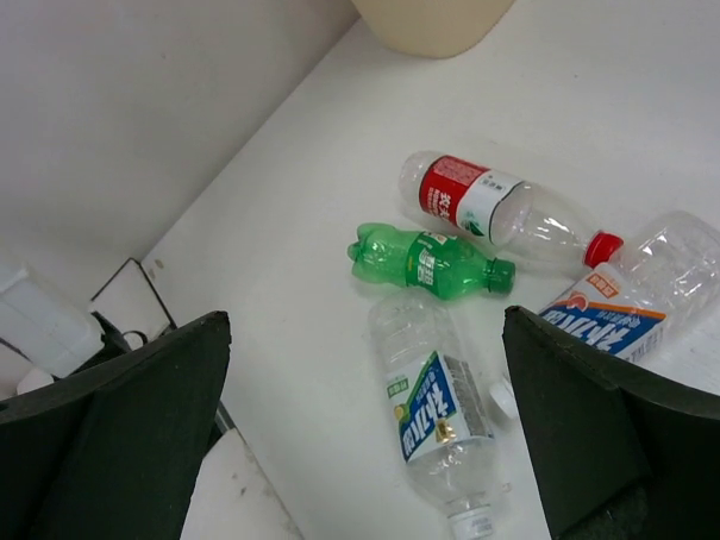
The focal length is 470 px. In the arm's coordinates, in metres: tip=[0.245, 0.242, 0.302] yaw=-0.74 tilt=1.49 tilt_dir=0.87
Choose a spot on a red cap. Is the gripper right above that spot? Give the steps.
Red cap: pixel (603, 243)
Spot straight below the gripper: (542, 470)
Offset right in the picture: about 0.087 m
Offset up in the picture: about 0.150 m
Picture right, in the arm's axes = (cos(yaw), sin(yaw)) = (cos(-0.74), sin(-0.74)) = (0.738, -0.674)
Picture up, in the arm's axes = (-sin(yaw), cos(yaw)) = (0.674, 0.738)
Move = offset right * picture right + offset up * picture up = 0.087 * (0.738, -0.674) + 0.150 * (0.674, 0.738) = (0.165, 0.052) m
Goal = tip + move = (0.245, 0.242) + (0.165, 0.052) = (0.410, 0.294) m
Distance to move = sqrt(0.165^2 + 0.052^2) = 0.173 m
Lined up (within 0.02 m)? 0.173 >= 0.02, so no
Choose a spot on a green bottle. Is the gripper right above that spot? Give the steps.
Green bottle: pixel (445, 265)
Spot straight below the gripper: (542, 470)
Offset right in the picture: about -0.044 m
Offset up in the picture: about 0.167 m
Picture right, in the arm's axes = (cos(yaw), sin(yaw)) = (cos(-0.74), sin(-0.74)) = (0.738, -0.674)
Picture up, in the arm's axes = (-sin(yaw), cos(yaw)) = (0.674, 0.738)
Move = offset right * picture right + offset up * picture up = -0.044 * (0.738, -0.674) + 0.167 * (0.674, 0.738) = (0.080, 0.153) m
Goal = tip + move = (0.245, 0.242) + (0.080, 0.153) = (0.325, 0.395) m
Distance to move = sqrt(0.080^2 + 0.153^2) = 0.173 m
Lined up (within 0.02 m)? 0.173 >= 0.02, so no
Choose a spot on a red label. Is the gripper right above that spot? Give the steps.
Red label: pixel (450, 176)
Spot straight below the gripper: (542, 470)
Offset right in the picture: about -0.024 m
Offset up in the picture: about 0.250 m
Picture right, in the arm's axes = (cos(yaw), sin(yaw)) = (cos(-0.74), sin(-0.74)) = (0.738, -0.674)
Picture up, in the arm's axes = (-sin(yaw), cos(yaw)) = (0.674, 0.738)
Move = offset right * picture right + offset up * picture up = -0.024 * (0.738, -0.674) + 0.250 * (0.674, 0.738) = (0.151, 0.201) m
Goal = tip + move = (0.245, 0.242) + (0.151, 0.201) = (0.396, 0.443) m
Distance to move = sqrt(0.151^2 + 0.201^2) = 0.251 m
Lined up (within 0.02 m)? 0.251 >= 0.02, so no
